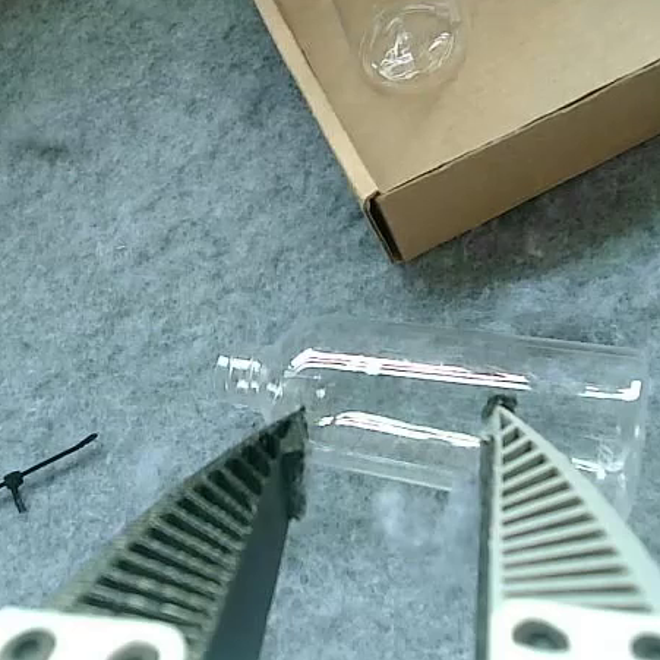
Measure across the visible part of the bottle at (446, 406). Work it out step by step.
Physical size ≈ 12.8 cm
Endpoints: (216, 373), (641, 434)
Apparent size = √((641 − 216)² + (434 − 373)²) = 429 px
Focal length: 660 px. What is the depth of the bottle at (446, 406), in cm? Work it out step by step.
Distance = focal length × physical size ÷ apparent size = 660 × 12.8 ÷ 429 = 19.7 cm
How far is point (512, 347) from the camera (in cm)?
19.1
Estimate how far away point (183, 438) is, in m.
0.215
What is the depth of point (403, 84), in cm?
22.9
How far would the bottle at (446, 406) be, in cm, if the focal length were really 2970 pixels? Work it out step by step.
Distance = focal length × physical size ÷ apparent size = 2970 × 12.8 ÷ 429 = 88.6 cm
